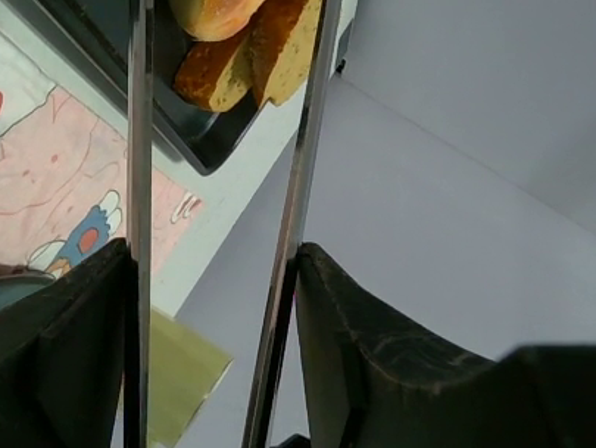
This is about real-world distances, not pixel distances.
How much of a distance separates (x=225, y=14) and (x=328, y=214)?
0.629 m

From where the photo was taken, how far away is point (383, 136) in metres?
0.890

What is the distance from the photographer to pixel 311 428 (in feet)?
0.394

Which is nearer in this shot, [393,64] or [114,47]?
[114,47]

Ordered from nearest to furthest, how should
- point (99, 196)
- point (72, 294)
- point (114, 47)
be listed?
point (72, 294) → point (114, 47) → point (99, 196)

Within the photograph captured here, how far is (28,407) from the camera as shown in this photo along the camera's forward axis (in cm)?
7.4

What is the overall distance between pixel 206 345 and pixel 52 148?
0.241 metres

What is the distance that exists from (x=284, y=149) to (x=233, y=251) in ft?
0.562

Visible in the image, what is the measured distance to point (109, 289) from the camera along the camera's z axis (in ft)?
0.386

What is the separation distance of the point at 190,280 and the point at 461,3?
1.487ft

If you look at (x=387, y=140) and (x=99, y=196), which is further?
(x=387, y=140)

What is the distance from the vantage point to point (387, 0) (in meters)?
0.672

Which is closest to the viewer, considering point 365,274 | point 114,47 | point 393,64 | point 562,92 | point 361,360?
point 361,360

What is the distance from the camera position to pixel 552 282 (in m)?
0.866

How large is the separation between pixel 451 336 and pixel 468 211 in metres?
0.182

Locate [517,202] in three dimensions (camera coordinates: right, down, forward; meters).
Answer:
(0.317, -0.033, 0.878)

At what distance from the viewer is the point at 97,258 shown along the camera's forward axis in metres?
0.124

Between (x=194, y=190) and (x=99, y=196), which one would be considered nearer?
(x=99, y=196)

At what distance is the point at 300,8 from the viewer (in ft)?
1.025

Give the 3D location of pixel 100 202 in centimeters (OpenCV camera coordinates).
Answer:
(-11.9, -1.3, 33.7)

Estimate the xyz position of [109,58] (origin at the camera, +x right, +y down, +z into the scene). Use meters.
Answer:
(-0.070, -0.062, 0.205)

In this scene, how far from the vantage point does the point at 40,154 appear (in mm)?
244

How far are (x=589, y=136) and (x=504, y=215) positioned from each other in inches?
8.31
